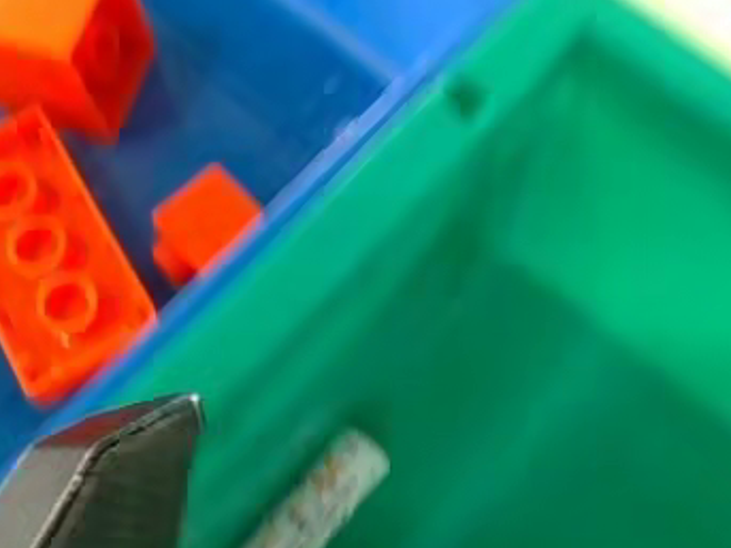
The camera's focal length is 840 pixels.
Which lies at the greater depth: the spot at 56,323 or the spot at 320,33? the spot at 320,33
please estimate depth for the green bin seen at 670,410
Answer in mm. 191 mm
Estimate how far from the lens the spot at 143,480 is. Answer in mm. 81 mm
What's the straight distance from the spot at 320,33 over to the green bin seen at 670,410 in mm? 131 mm
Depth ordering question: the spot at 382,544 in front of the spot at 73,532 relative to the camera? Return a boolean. false
